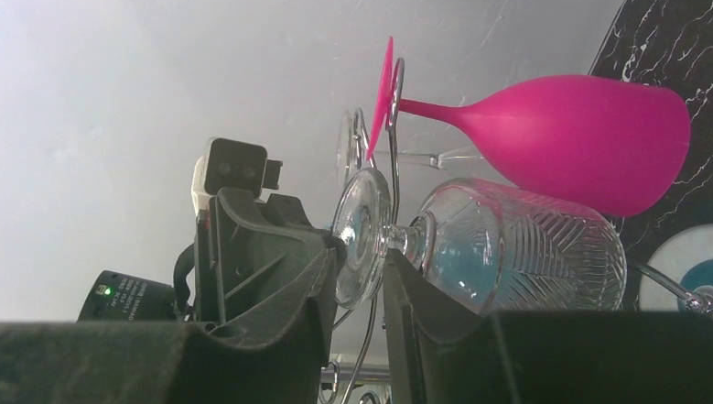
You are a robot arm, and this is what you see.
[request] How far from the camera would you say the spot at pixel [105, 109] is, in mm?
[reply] About 570 mm from the camera.
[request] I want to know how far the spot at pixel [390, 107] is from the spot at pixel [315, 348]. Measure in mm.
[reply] Best guess: 163 mm.
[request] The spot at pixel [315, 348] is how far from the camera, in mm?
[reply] That's 100 mm.
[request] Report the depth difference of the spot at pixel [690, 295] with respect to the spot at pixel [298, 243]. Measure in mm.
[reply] My estimate is 141 mm.
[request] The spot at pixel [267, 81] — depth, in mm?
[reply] I'd estimate 570 mm.
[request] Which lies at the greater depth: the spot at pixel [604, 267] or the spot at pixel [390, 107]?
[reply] That would be the spot at pixel [390, 107].
